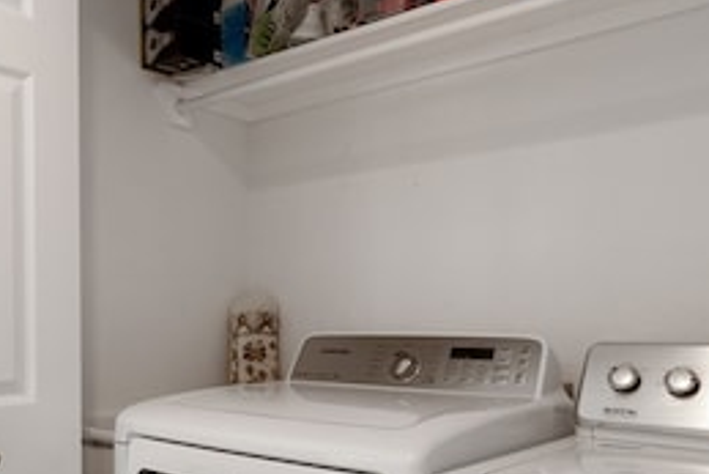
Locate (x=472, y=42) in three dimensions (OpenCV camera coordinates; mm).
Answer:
(233, -409, 1724)

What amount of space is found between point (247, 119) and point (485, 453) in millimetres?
1365

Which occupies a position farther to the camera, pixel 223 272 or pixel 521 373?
pixel 223 272

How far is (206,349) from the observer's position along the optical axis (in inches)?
80.8

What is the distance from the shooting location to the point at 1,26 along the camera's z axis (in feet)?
4.39

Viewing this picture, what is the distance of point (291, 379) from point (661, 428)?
84 centimetres

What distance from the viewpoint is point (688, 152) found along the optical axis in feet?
5.43

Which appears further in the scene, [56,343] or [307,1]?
[307,1]

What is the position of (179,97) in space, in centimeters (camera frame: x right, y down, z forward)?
(-50, -38, 201)

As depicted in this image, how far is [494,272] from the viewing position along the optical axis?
1844mm

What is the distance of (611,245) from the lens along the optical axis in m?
1.72

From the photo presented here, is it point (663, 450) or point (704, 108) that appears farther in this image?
point (704, 108)

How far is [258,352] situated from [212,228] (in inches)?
15.4

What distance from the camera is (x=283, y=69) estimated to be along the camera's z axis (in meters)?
1.83

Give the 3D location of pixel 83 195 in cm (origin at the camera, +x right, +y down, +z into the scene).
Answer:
(-69, -10, 177)

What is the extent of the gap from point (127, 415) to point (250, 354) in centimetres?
67

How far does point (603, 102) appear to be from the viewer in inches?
68.9

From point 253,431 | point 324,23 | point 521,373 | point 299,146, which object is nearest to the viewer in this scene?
point 253,431

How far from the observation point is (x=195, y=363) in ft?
6.60

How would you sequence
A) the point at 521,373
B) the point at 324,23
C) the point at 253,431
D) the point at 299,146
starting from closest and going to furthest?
1. the point at 253,431
2. the point at 521,373
3. the point at 324,23
4. the point at 299,146

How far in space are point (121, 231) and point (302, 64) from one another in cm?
62

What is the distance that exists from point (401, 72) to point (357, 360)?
0.70 m

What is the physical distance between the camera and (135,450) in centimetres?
133
